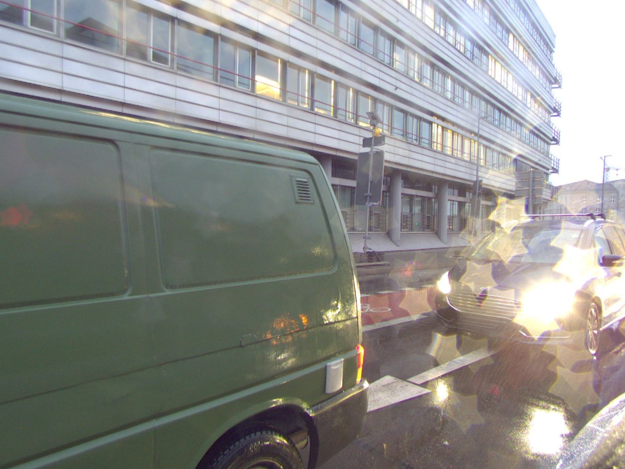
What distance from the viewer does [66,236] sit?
119 centimetres

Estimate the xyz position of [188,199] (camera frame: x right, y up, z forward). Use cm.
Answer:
(-44, 12, 138)

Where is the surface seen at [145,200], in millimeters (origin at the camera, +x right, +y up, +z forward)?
(-541, 105, 1251)

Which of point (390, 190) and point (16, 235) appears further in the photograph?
point (390, 190)

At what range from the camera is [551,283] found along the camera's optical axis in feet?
16.2

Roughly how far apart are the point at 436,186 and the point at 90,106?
2659 cm

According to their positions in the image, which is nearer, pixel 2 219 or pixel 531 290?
pixel 2 219

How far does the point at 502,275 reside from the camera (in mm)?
5300

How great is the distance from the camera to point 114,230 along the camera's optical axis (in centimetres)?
117

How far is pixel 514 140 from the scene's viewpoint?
3435 cm

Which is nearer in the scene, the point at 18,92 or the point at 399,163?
the point at 18,92

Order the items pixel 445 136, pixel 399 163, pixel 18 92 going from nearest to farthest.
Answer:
pixel 18 92 < pixel 399 163 < pixel 445 136

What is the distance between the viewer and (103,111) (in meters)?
1.37

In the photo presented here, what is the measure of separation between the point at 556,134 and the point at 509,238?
155 feet

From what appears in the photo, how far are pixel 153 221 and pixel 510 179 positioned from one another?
121 ft

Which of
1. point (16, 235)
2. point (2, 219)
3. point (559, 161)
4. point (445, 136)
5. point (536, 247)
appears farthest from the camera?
point (559, 161)

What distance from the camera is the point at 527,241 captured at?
23.9ft

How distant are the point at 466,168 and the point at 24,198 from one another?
28394mm

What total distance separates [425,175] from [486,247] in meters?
18.8

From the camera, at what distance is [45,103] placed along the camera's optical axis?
1204mm

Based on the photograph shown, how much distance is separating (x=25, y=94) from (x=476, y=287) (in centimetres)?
516

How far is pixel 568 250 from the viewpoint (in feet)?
21.8

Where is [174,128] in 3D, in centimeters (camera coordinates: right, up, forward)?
(-54, 40, 151)
